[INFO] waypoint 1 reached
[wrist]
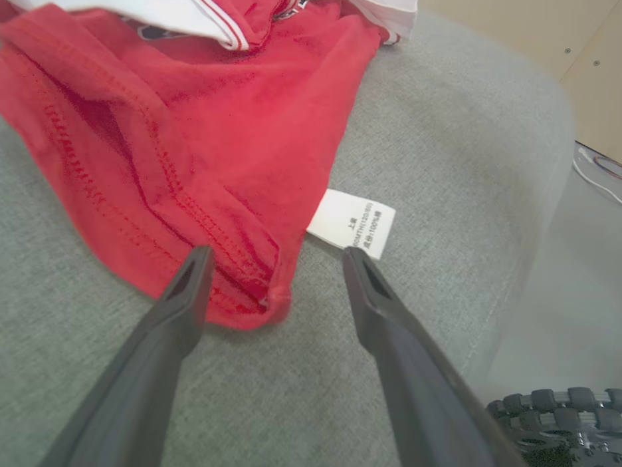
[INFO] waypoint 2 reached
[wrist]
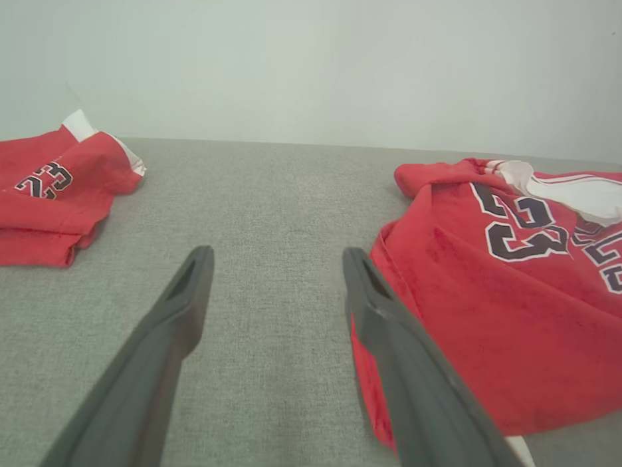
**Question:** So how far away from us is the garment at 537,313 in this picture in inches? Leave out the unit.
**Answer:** 9.0

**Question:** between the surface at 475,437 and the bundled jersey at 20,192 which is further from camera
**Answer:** bundled jersey at 20,192

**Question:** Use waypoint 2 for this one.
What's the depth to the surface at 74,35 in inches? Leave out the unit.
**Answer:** 18.9

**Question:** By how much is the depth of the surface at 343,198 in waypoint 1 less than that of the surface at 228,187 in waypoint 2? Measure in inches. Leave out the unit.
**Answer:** 6.8

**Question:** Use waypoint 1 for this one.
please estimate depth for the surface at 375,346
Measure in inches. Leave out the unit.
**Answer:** 3.3

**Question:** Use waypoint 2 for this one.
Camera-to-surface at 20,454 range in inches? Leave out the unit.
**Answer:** 4.8

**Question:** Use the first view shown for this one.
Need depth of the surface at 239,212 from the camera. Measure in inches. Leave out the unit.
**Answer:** 4.7

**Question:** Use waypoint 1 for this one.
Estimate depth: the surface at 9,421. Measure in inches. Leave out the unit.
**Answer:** 2.6

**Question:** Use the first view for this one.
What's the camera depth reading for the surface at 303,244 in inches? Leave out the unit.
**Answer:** 5.3

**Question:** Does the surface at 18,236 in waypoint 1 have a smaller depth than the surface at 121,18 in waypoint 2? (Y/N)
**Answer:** Y.

